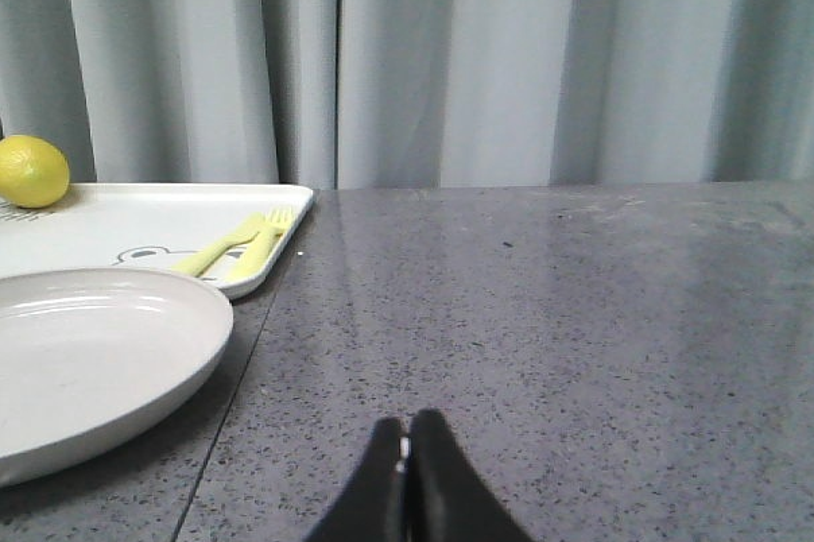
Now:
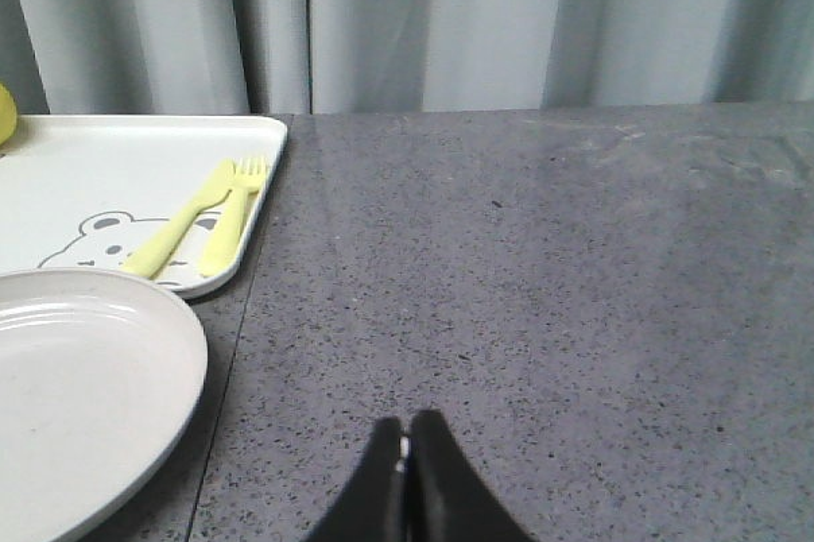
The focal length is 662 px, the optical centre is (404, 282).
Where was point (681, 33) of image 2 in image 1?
[673, 118]
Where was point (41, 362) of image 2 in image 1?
[74, 343]
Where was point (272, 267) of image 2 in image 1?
[296, 284]
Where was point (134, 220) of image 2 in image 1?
[169, 252]
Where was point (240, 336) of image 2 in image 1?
[263, 329]
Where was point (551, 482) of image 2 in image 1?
[564, 428]
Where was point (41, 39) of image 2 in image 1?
[98, 120]
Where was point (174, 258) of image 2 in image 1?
[204, 275]
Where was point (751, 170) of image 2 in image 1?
[750, 224]
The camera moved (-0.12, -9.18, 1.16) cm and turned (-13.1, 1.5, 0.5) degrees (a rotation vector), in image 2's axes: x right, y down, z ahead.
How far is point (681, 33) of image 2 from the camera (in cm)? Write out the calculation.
Same point in image 1: (673, 118)
Lens distortion: small
Without the rotation = (673, 118) rotated by (13.1, -1.5, -0.5) degrees = (674, -55)
Disparity in y = -55 - 33 = -88 px
Pixels from centre = -55 - 282 = -337 px
Depth = (focal length * move down - pixels from centre * move ahead) / disparity = (662 * (-9.18) - (-337) * 1.16) / (-88) = (-6077.16 - (-390.92)) / (-88) = -5686.24 / (-88) = 64.6 cm
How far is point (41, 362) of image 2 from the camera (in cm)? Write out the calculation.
Same point in image 1: (74, 343)
Lens distortion: small
Without the rotation = (74, 343) rotated by (13.1, -1.5, -0.5) degrees = (50, 194)
Disparity in y = 194 - 362 = -168 px
Pixels from centre = 194 - 282 = -88 px
Depth = (focal length * move down - pixels from centre * move ahead) / disparity = (662 * (-9.18) - (-88) * 1.16) / (-168) = (-6077.16 - (-102.08)) / (-168) = -5975.08 / (-168) = 35.6 cm
